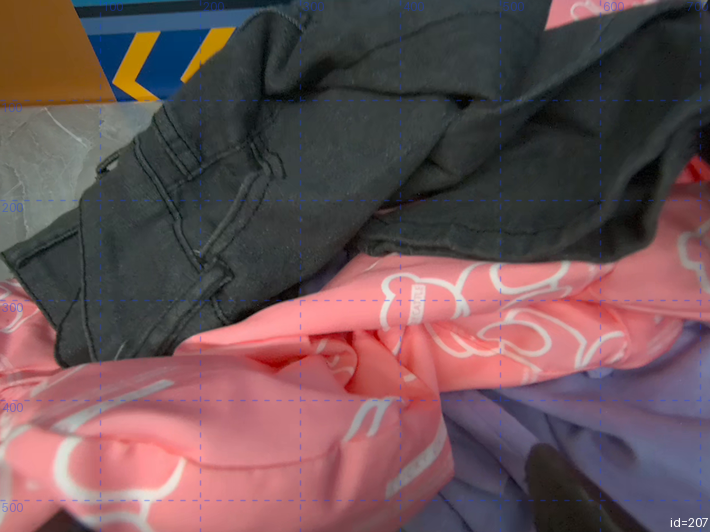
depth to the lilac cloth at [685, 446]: 115 millimeters
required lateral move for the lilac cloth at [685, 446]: right
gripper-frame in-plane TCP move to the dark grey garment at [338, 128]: right: 2 millimeters; up: 56 millimeters
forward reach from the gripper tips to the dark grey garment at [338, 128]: 119 millimeters
